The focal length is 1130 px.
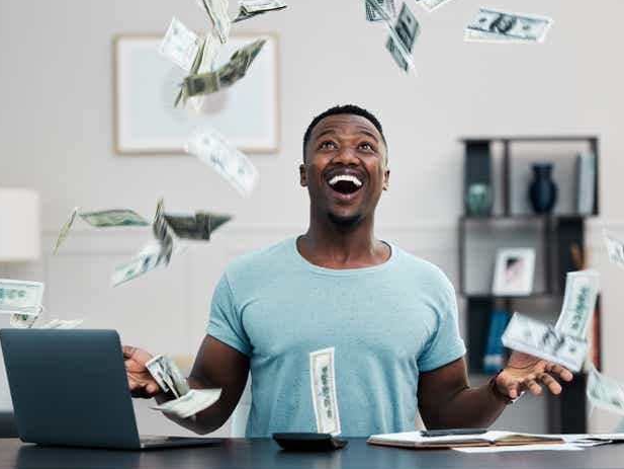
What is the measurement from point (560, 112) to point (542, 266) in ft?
2.48

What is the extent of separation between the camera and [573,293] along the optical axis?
1.61 m

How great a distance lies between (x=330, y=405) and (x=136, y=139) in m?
3.99

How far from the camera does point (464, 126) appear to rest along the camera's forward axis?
552 cm

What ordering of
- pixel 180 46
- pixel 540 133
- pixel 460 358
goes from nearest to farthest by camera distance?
pixel 180 46 < pixel 460 358 < pixel 540 133

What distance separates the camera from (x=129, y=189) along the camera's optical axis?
5.60 meters

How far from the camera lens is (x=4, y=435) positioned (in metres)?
3.75

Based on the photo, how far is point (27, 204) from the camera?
5.18 m

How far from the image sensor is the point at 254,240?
18.2 ft

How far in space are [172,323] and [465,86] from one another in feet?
6.08

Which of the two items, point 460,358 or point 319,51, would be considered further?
point 319,51

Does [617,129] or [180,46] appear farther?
[617,129]

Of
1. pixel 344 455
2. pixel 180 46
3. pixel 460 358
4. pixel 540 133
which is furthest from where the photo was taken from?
pixel 540 133

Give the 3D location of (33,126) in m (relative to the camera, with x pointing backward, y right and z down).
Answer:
(-5.66, -1.39, -0.54)

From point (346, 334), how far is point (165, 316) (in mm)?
3571

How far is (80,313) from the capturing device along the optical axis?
558cm

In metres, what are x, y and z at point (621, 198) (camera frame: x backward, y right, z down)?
(-5.50, 1.51, -0.18)

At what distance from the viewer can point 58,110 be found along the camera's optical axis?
5.65 m

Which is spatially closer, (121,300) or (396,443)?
(396,443)

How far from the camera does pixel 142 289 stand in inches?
220

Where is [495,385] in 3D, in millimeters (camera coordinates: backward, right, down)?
(-1817, 295, 243)

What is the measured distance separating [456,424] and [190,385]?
19.6 inches

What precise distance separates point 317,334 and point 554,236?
3445 millimetres
